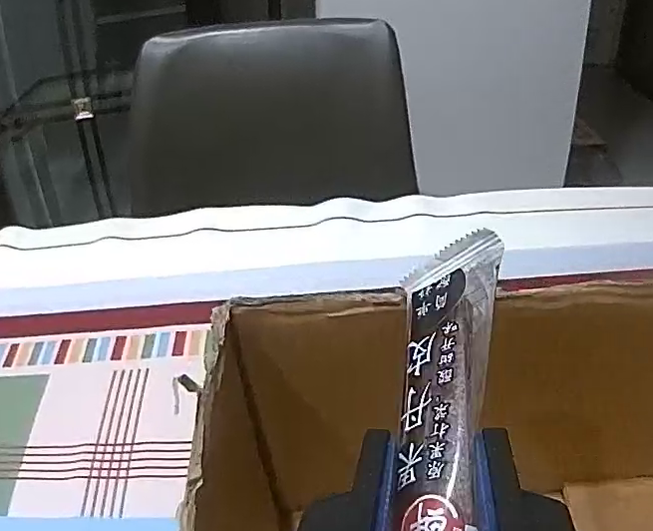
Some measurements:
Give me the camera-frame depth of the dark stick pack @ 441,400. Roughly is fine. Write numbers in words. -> Five inches
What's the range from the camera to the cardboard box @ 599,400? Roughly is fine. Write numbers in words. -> Ten inches
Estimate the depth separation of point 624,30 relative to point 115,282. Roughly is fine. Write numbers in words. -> Ninety-nine inches
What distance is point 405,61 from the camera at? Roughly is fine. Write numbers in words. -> Forty-nine inches
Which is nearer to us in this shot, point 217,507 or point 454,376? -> Point 454,376
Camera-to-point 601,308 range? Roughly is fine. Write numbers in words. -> Nine inches
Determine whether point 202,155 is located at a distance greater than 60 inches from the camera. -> No
